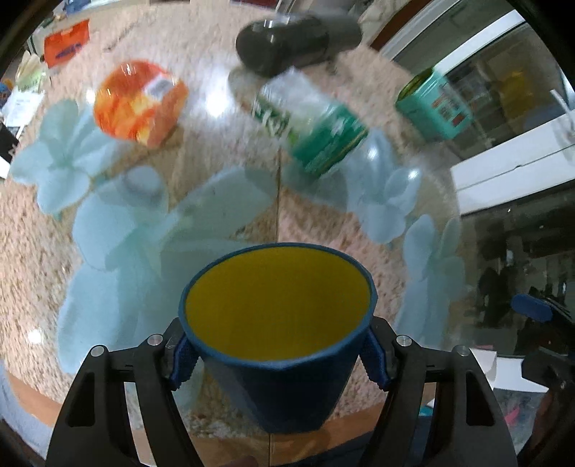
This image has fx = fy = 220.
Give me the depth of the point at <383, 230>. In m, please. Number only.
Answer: 0.214
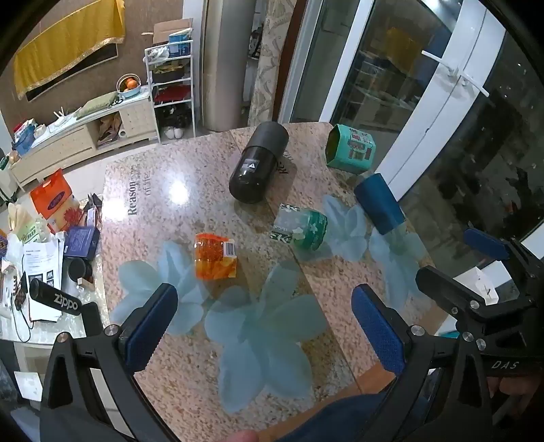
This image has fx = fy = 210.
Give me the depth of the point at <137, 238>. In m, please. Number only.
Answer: 0.311
